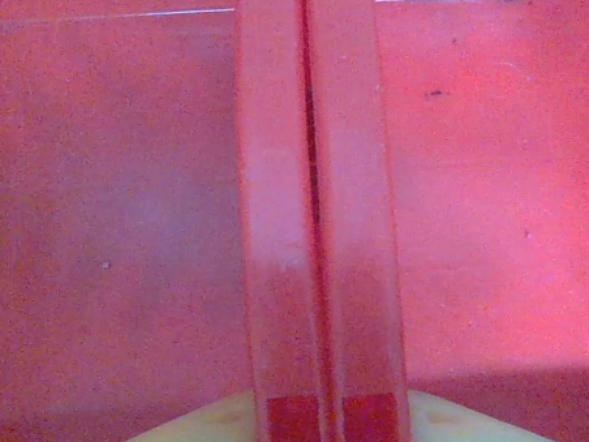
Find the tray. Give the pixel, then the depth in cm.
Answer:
(534, 179), 13.4 cm

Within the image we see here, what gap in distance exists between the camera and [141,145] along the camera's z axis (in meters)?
0.14

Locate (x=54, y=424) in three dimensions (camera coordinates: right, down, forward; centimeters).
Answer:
(-5.8, 4.9, 12.5)

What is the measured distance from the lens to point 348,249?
65 millimetres

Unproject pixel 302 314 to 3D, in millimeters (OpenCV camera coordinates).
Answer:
(1, 12, 63)

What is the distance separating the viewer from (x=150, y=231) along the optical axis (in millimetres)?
134

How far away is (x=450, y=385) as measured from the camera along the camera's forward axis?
0.402ft

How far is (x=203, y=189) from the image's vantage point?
134mm

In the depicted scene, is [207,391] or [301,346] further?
[207,391]

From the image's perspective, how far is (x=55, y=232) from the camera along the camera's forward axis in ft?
0.45

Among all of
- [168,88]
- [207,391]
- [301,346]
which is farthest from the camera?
[168,88]

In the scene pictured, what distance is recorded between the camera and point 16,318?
0.13 meters

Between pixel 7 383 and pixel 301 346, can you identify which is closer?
pixel 301 346

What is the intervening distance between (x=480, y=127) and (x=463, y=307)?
0.164 feet

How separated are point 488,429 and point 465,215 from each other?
71 mm

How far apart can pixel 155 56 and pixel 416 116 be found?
7.5cm

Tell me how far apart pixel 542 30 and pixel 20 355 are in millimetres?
167

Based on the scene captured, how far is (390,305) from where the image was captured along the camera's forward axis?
63 millimetres
